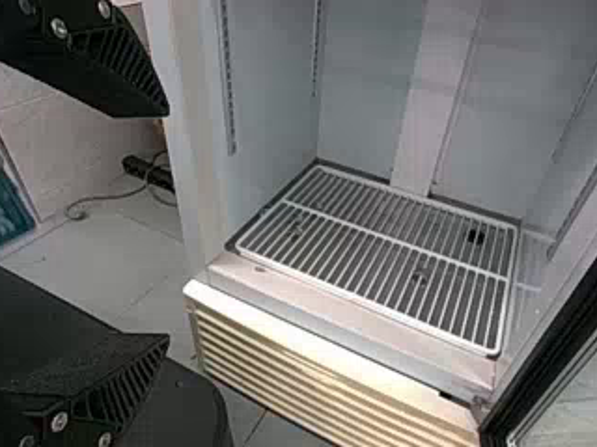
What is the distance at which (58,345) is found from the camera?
1.781 feet

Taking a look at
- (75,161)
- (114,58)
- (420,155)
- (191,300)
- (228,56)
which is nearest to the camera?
(114,58)

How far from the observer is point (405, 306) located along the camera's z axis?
2.081 ft

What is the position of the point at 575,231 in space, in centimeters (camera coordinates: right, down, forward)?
(28.3, 0.8, 40.0)

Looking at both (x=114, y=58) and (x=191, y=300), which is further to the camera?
(x=191, y=300)

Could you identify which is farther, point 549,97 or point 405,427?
point 549,97

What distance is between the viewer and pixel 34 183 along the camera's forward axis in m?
1.18

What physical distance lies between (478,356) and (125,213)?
110.6cm

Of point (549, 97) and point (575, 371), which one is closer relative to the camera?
point (575, 371)

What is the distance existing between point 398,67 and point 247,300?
511mm

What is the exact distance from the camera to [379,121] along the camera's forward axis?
2.750ft

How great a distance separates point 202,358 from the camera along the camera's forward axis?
0.82m

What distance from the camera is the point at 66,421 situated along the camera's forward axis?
0.387 ft

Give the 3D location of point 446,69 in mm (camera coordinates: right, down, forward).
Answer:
(263, -273, 704)

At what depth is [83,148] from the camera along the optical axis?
50.46 inches

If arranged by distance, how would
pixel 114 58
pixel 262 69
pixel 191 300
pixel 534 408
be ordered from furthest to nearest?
pixel 191 300, pixel 262 69, pixel 534 408, pixel 114 58

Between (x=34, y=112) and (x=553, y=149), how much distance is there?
1.25m

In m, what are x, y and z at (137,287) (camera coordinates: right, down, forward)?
(-0.415, 0.166, 1.062)

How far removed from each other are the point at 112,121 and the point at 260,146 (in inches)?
33.67

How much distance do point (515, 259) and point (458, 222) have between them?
0.14 meters

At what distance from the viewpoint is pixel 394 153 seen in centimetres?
86.4

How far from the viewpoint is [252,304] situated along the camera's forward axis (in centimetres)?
68.8

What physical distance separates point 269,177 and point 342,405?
427mm
